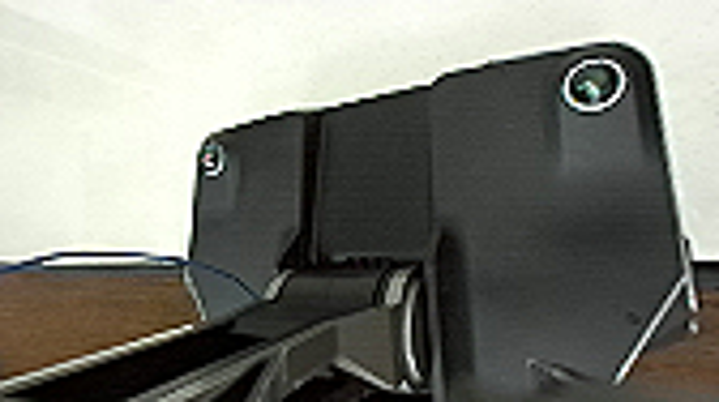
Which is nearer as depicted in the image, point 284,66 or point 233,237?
point 233,237

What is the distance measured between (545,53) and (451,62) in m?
0.34

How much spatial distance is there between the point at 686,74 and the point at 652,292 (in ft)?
1.35

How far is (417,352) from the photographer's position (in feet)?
1.23

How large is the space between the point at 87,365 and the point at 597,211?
0.43m

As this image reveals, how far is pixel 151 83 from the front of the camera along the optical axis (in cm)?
113.7

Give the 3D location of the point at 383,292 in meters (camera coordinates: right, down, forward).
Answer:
(0.024, 0.090, 0.376)

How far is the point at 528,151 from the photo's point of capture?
1.354 ft

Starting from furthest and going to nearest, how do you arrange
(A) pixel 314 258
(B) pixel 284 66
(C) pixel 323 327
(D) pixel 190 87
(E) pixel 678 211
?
1. (D) pixel 190 87
2. (B) pixel 284 66
3. (A) pixel 314 258
4. (E) pixel 678 211
5. (C) pixel 323 327

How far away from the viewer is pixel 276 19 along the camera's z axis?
0.93 metres

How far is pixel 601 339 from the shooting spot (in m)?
0.36

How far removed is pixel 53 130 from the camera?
4.537 ft

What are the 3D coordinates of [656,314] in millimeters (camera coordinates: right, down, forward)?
(266, 102, 343)

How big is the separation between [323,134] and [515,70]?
28.4 cm

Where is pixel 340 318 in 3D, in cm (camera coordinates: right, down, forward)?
(-1.5, 9.8, 31.9)

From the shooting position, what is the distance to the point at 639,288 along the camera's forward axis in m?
0.35

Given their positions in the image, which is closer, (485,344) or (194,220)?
(485,344)

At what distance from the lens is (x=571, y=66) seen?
0.40 metres

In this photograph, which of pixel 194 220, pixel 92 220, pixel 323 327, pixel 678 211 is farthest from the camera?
pixel 92 220

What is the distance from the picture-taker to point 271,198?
22.52 inches

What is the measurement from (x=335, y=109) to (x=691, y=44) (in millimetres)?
535

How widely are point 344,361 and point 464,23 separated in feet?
2.16

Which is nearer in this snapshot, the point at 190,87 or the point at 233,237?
the point at 233,237
